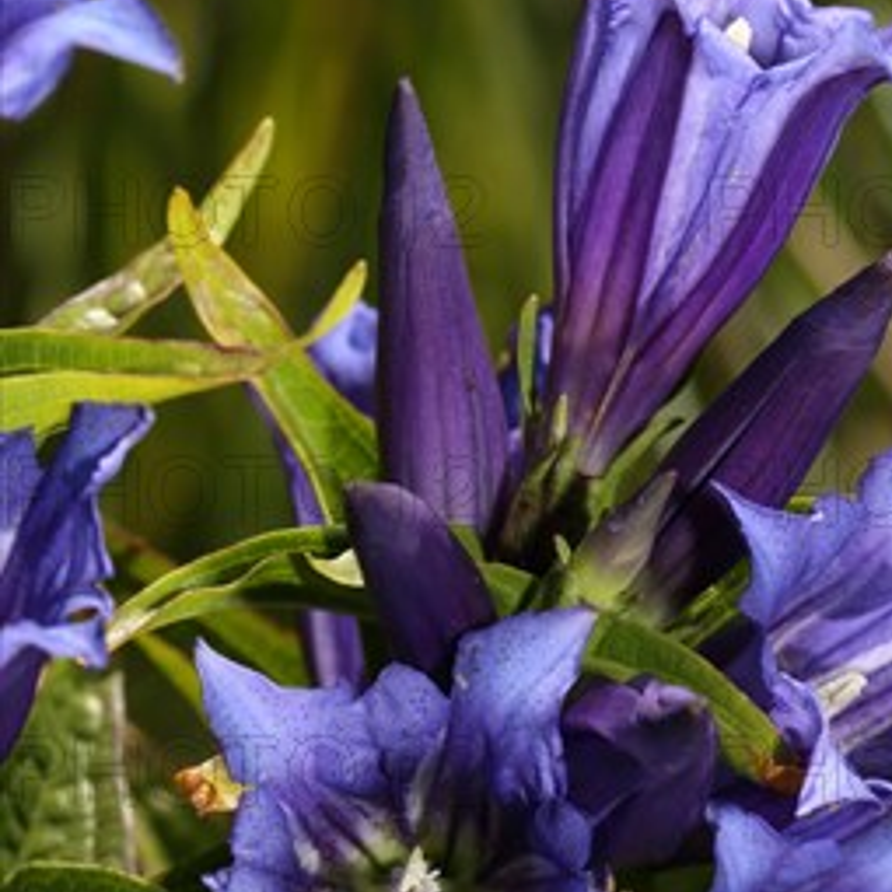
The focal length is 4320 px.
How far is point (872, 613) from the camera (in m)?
0.279
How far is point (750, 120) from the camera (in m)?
0.290
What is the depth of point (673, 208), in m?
0.293
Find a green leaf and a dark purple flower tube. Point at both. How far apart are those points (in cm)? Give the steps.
Green leaf: pixel (292, 369), depth ≈ 29.0 cm
Dark purple flower tube: pixel (690, 131), depth ≈ 29.1 cm
Offset across the image ≈ 3.1 cm
Depth offset = 29.1 − 29.0 = 0.1 cm
Distance = √(offset across the image² + depth offset²) = √(3.1² + 0.1²) = 3.1 cm
